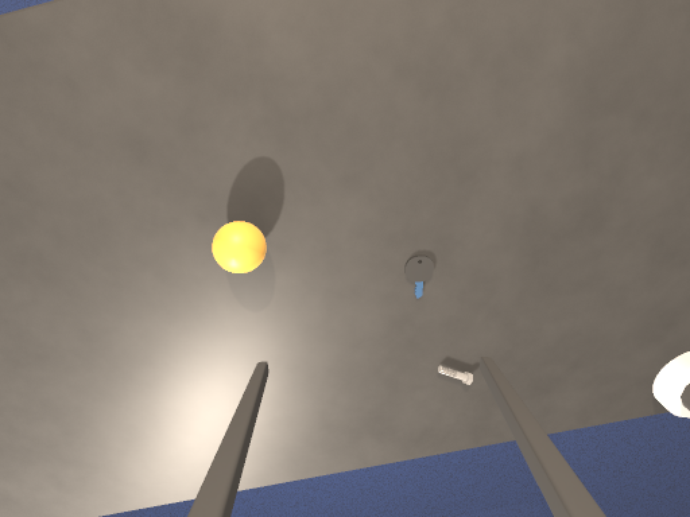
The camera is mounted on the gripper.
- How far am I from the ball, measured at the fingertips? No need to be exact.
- ~187 millimeters
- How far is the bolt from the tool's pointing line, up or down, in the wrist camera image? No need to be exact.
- down 186 millimeters
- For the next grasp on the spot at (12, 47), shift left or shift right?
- left
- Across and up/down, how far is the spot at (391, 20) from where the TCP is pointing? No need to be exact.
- right 25 millimeters; up 146 millimeters
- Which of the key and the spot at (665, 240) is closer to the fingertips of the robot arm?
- the key
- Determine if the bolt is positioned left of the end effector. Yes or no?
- no
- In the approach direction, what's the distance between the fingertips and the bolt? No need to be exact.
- ~201 millimeters
